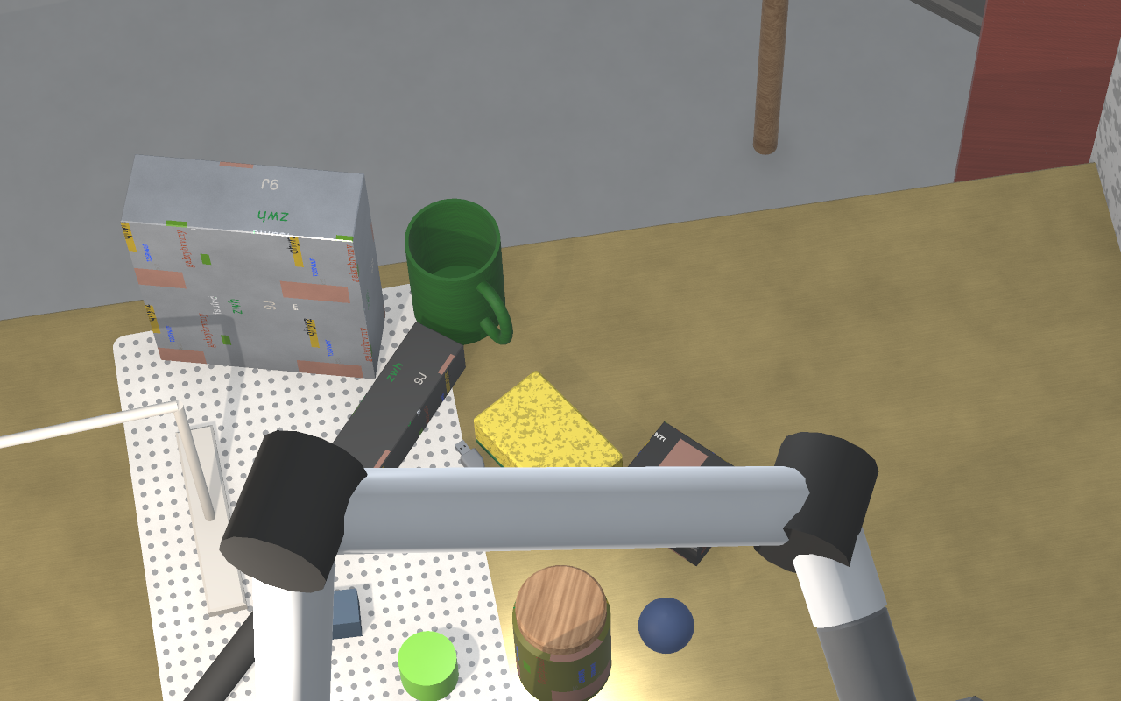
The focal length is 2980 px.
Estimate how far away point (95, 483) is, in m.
2.36
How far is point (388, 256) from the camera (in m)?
3.35
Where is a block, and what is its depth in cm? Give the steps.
Pixel: (346, 614)
Endpoints: (343, 590), (347, 637)
Size in pixels = √((347 - 343)² + (637 - 590)²) = 47 px
Physical size ≈ 3.6 cm
Depth = focal length × physical size / size in pixels = 2980 × 3.6 / 47 = 228.3 cm
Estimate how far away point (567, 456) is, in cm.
232.3
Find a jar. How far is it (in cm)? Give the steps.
Pixel: (562, 634)
Endpoints: (513, 633), (610, 633)
Size in pixels = 610 - 513 = 97 px
Physical size ≈ 7.1 cm
Depth = focal length × physical size / size in pixels = 2980 × 7.1 / 97 = 218.1 cm
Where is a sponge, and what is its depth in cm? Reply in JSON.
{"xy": [541, 430], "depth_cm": 233.4}
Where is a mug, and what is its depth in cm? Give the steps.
Pixel: (457, 253)
Endpoints: (446, 199), (466, 344)
Size in pixels = √((466 - 446)² + (344 - 199)²) = 146 px
Physical size ≈ 12.3 cm
Depth = focal length × physical size / size in pixels = 2980 × 12.3 / 146 = 251.1 cm
